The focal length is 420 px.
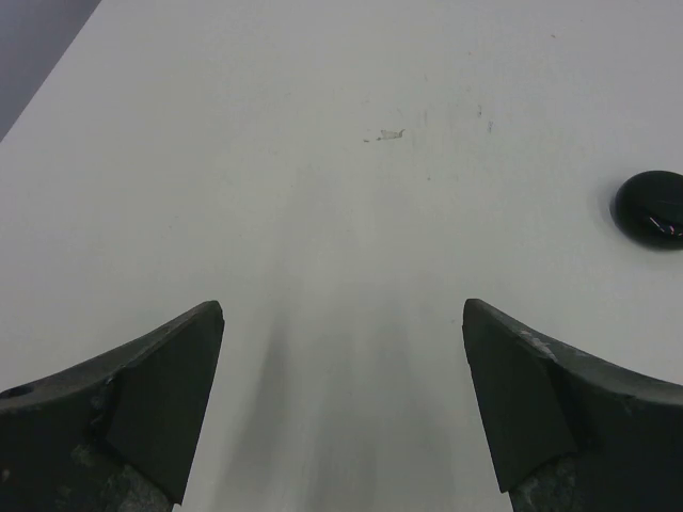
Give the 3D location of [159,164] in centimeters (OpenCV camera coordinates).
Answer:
(-12.5, -6.0, 27.4)

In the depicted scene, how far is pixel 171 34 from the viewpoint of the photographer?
1.144 ft

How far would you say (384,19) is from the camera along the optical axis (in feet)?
1.146

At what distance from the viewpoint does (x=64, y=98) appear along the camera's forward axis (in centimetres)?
31.2

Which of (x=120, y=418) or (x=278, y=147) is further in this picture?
(x=278, y=147)

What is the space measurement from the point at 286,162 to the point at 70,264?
14.0 cm

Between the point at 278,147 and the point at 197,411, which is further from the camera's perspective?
the point at 278,147

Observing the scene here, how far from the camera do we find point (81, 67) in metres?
0.331

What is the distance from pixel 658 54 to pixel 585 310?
23.7 centimetres

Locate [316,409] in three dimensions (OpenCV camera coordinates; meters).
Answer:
(-0.015, 0.071, 0.193)

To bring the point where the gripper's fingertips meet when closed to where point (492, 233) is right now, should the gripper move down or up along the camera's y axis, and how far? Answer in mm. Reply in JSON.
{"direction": "up", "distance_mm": 32}

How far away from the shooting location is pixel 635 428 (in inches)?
2.46

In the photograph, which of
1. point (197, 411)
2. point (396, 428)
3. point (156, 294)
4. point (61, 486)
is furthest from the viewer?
point (156, 294)

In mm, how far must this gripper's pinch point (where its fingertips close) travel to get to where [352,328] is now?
66

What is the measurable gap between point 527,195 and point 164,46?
0.308 m

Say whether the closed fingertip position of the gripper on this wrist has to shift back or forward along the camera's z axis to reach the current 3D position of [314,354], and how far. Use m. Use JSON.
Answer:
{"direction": "forward", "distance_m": 0.057}

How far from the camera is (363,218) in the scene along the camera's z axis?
247mm

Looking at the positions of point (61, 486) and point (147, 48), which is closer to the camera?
point (61, 486)

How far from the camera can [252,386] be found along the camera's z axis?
199 mm

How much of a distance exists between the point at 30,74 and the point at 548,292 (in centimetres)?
43.6

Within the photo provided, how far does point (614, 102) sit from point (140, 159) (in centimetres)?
32.9

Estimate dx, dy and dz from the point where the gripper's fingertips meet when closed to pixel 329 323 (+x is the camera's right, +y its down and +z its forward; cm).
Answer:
(-0.7, 1.6, 6.5)

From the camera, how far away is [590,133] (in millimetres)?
275

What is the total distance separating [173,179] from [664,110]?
1.098ft

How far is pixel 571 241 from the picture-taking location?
233 mm

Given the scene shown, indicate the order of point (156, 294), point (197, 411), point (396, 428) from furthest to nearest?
1. point (156, 294)
2. point (396, 428)
3. point (197, 411)

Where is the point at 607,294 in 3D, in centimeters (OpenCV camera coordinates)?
(13.6, 2.1, 21.6)
